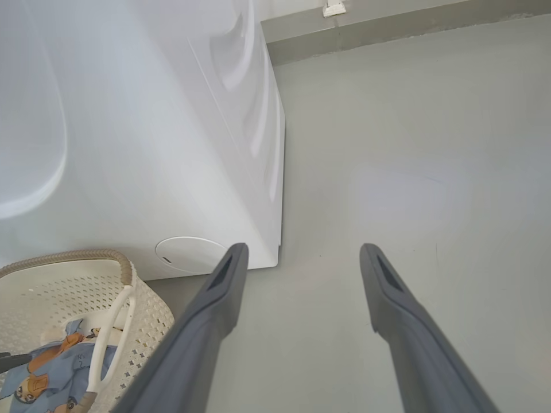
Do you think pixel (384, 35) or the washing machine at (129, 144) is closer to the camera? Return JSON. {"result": "washing machine at (129, 144)"}
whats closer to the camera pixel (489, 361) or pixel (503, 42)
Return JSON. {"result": "pixel (489, 361)"}
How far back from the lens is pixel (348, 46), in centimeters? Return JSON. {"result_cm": 82.8}
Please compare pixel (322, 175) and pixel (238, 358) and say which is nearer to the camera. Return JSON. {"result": "pixel (238, 358)"}
